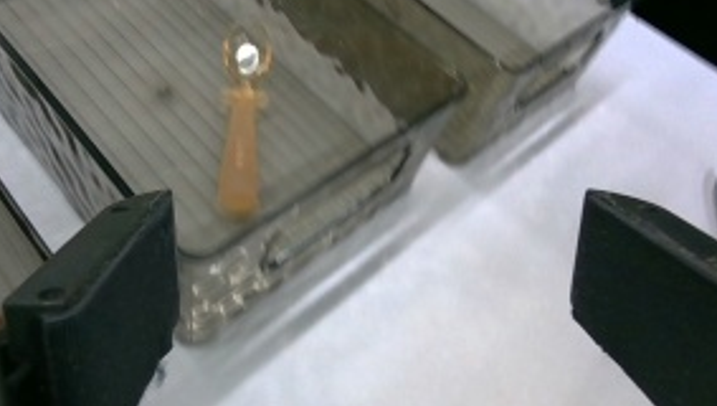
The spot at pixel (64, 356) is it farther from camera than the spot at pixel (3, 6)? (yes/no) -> no
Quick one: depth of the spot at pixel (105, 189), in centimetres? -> 19.5 cm
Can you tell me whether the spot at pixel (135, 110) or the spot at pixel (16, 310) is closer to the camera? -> the spot at pixel (16, 310)
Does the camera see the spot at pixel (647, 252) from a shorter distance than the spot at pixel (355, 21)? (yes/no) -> yes
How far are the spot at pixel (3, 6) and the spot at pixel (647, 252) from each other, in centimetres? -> 35.9 cm
